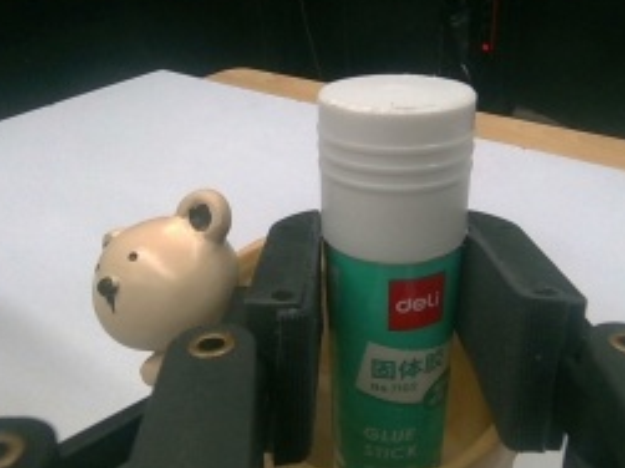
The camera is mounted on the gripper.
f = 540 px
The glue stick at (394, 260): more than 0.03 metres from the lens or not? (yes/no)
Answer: Yes
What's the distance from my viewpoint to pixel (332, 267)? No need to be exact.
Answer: About 0.09 metres
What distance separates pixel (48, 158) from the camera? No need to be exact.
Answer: About 0.39 metres
